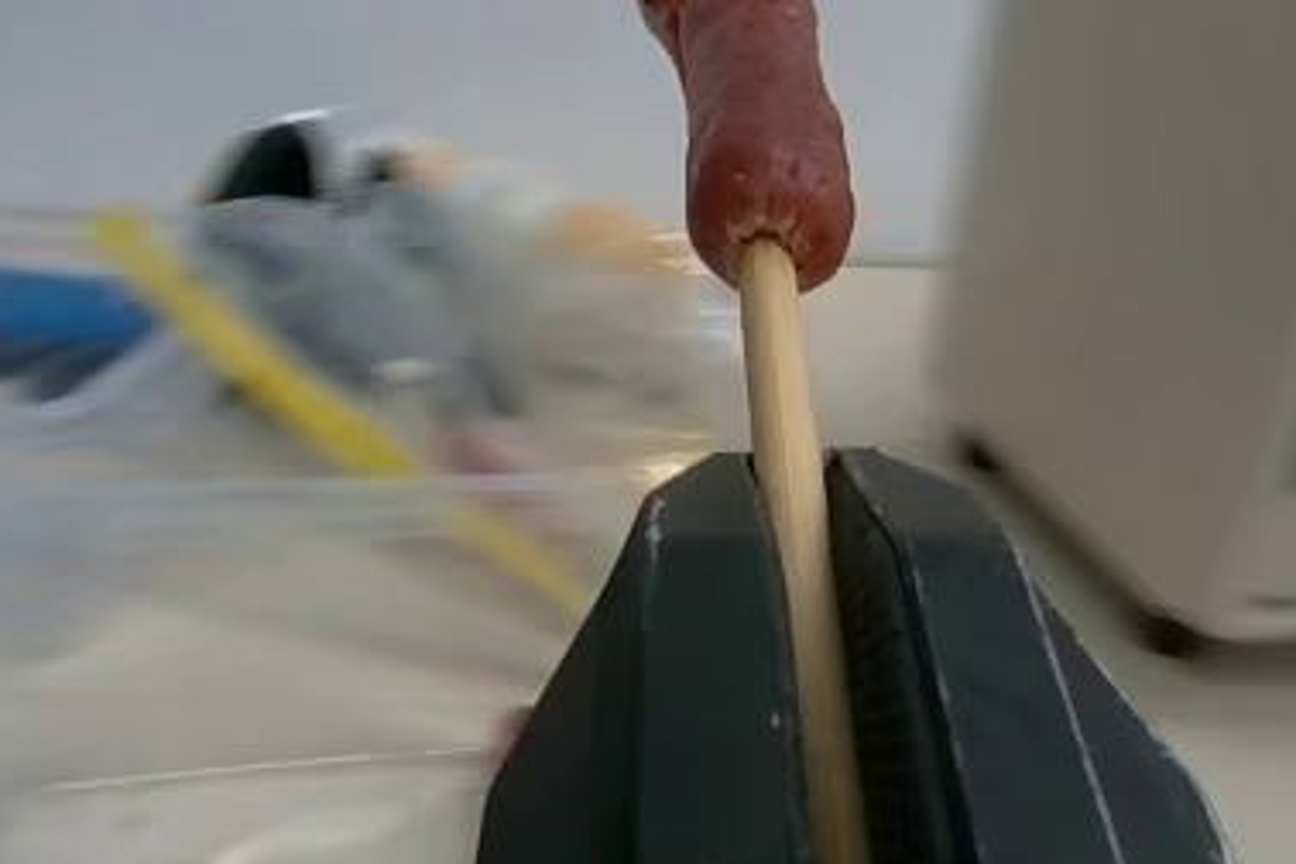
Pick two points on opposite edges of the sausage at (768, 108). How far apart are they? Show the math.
True span ≈ 1.3 cm
Edge pixels: (690, 126), (827, 96)
Apparent span = √((827 − 690)² + (126 − 96)²) = 140 px
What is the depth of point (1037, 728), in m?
0.065
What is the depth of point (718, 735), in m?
0.064
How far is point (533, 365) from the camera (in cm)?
38.1
